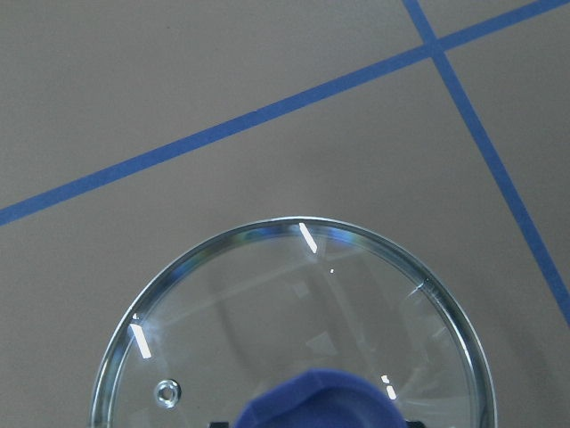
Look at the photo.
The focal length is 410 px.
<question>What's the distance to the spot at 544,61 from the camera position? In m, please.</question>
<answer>Maybe 0.288 metres.</answer>
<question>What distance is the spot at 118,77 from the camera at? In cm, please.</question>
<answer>Roughly 27.7 centimetres.</answer>
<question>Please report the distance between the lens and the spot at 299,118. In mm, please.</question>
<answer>Approximately 277 millimetres.</answer>
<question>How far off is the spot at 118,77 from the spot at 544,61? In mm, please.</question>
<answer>Close to 295 millimetres.</answer>
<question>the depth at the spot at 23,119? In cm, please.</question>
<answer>27.1 centimetres from the camera.</answer>
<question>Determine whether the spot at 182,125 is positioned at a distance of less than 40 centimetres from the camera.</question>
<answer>yes</answer>
